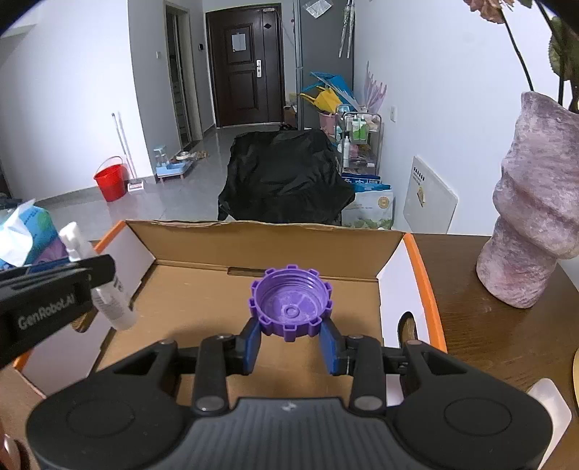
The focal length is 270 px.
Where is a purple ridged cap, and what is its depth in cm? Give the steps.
Location: (290, 304)
Edges: (251, 294), (330, 312)
Span in the image = sqrt((330 - 251)**2 + (312 - 294)**2) = 81 px
Actual span ~ 4.7 cm
Depth = focal length * actual span / span in the image = 270 * 4.7 / 81 = 15.7 cm
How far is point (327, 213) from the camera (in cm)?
111.0
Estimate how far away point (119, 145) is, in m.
2.120
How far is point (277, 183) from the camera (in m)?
1.285
